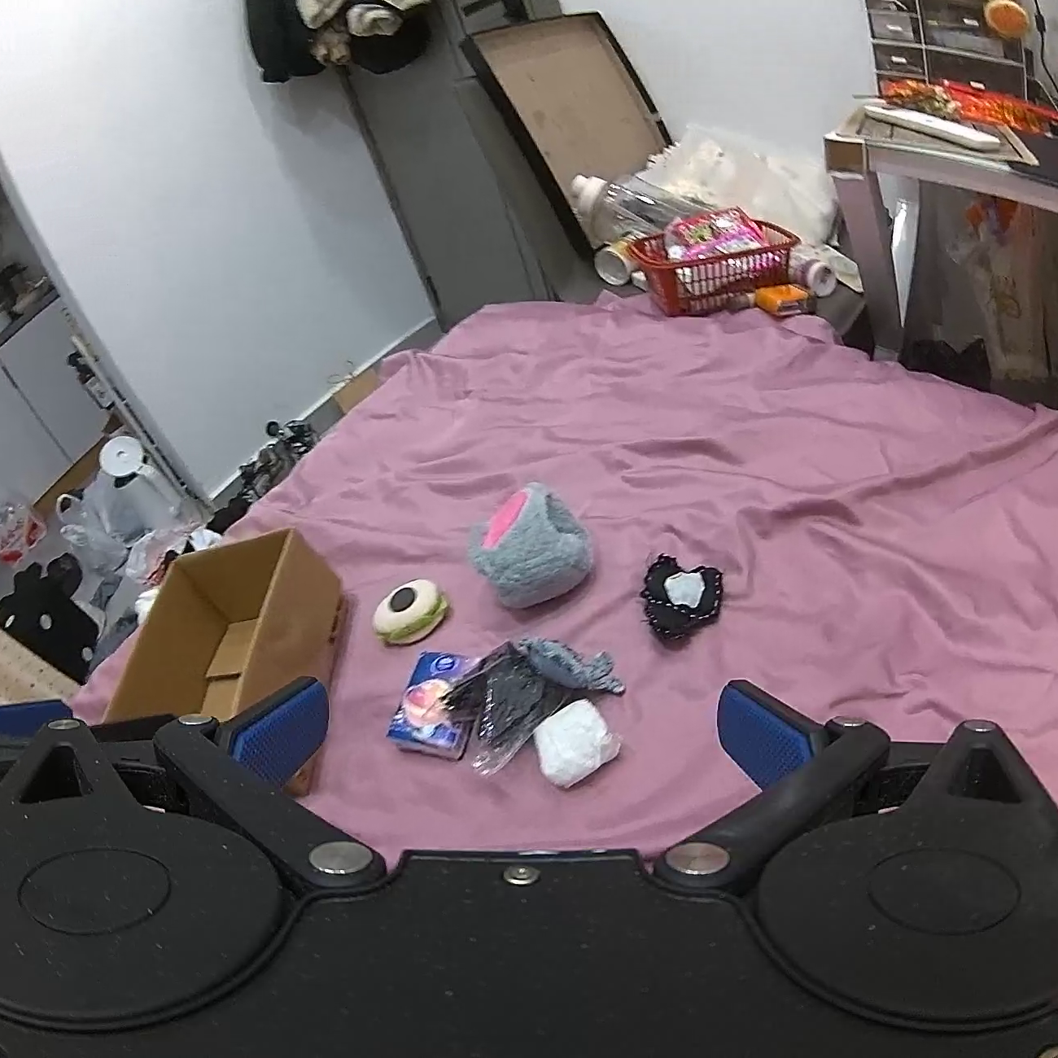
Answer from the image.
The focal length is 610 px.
1. Distance between the mauve bedsheet seen at x=912, y=541 and the blue tissue pack seen at x=420, y=725 please
Give it in inches. Digits only.
14.8
2. What does the burger-shaped plush seen at x=415, y=608 measure across in inches? Digits only.
2.4
3. how far is it the red basket seen at x=687, y=288 to the cardboard box seen at x=275, y=592
Give it in inches. Digits only.
23.0
